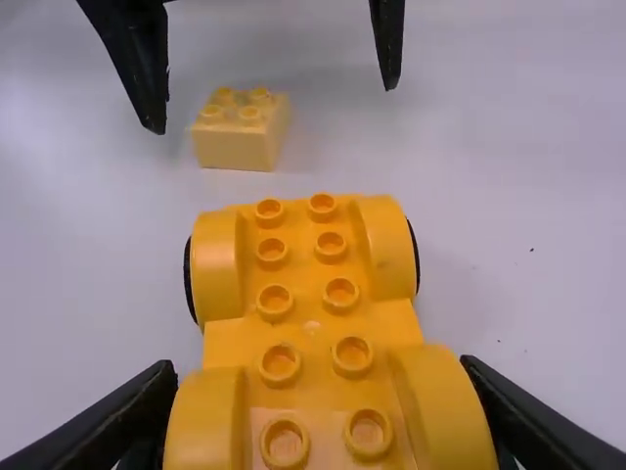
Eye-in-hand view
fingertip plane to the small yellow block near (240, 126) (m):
0.088
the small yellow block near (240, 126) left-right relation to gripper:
left
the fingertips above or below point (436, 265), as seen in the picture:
below
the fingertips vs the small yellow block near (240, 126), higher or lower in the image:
lower
